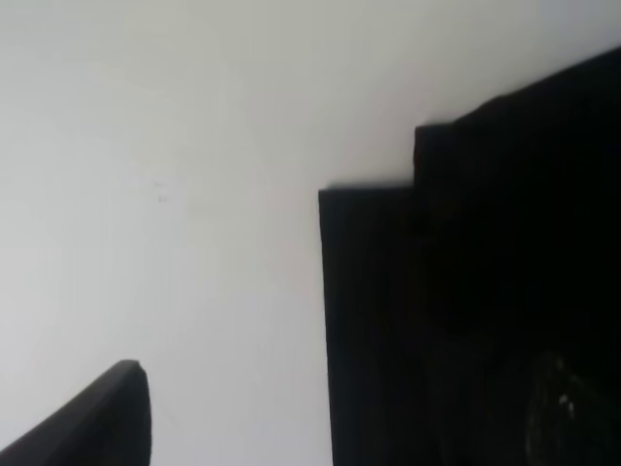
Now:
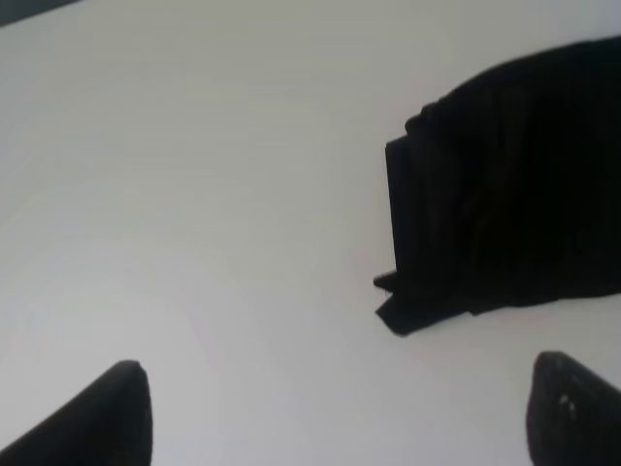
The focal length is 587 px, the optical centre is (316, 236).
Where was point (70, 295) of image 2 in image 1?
out of view
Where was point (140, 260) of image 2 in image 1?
out of view
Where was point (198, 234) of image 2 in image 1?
out of view
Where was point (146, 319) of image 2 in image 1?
out of view
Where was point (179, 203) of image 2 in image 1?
out of view
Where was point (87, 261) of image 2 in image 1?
out of view
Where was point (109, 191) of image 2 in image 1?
out of view
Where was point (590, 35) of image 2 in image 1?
out of view
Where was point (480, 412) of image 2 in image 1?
out of view
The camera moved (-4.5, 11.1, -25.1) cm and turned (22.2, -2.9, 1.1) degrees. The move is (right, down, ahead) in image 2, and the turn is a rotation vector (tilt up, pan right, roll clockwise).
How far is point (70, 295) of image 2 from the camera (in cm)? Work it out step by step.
In image 1: out of view, so can't triangulate
Estimated depth ≈ 44.2 cm
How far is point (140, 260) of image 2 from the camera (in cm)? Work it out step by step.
In image 1: out of view, so can't triangulate
Estimated depth ≈ 44.0 cm
